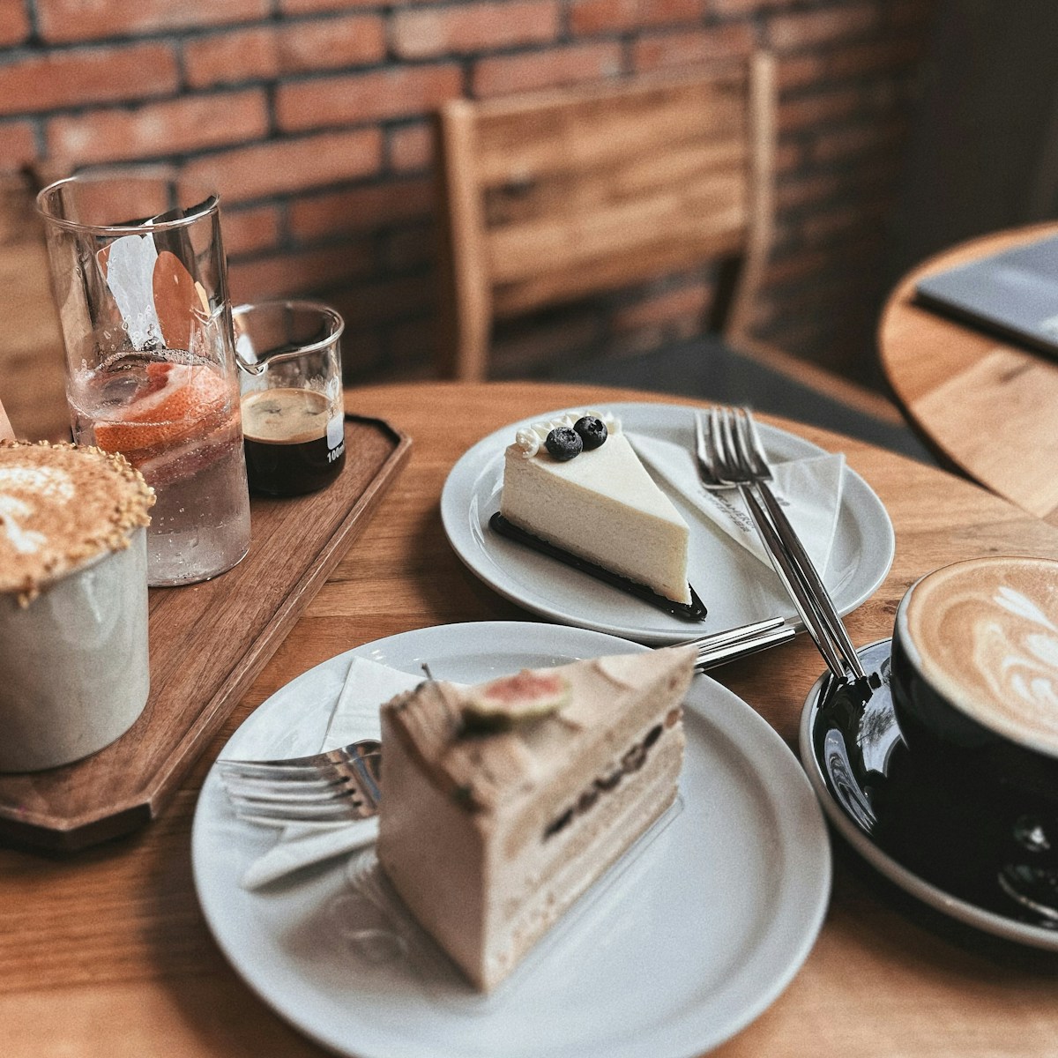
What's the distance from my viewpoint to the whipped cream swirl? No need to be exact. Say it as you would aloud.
Sixty-six centimetres

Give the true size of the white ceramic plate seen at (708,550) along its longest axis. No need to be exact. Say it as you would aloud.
Seventeen centimetres

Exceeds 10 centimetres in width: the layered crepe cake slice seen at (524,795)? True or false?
False

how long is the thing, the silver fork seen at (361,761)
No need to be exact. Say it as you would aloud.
Seventeen centimetres

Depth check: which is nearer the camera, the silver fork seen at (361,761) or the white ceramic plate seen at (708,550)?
The silver fork

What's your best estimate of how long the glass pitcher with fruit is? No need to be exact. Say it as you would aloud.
Fourteen centimetres

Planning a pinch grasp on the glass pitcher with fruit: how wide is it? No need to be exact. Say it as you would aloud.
Six centimetres

